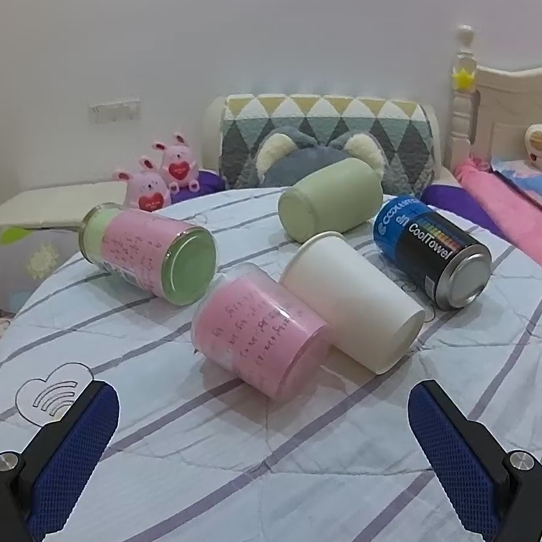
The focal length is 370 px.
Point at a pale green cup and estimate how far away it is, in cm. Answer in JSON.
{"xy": [332, 204], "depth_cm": 36.7}
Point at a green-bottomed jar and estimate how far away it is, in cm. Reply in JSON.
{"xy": [150, 252], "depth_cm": 27.6}
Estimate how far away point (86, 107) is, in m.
1.26
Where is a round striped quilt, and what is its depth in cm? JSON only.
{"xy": [281, 484], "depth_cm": 16.9}
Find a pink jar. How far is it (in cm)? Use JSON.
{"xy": [260, 338], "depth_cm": 19.9}
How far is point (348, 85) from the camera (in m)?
1.09
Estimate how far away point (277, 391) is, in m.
0.20
